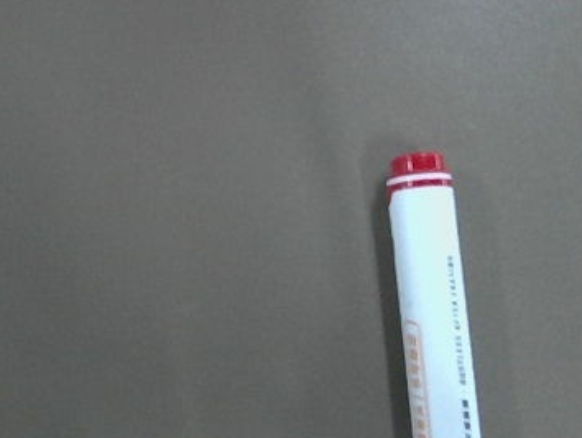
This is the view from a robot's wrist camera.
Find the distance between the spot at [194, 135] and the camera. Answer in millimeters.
191
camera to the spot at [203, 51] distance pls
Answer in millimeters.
193
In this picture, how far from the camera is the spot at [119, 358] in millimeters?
185
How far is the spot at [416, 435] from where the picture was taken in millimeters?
172
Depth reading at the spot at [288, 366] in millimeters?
185
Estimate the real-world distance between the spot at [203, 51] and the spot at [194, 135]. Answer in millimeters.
22
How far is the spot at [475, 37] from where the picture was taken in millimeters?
196
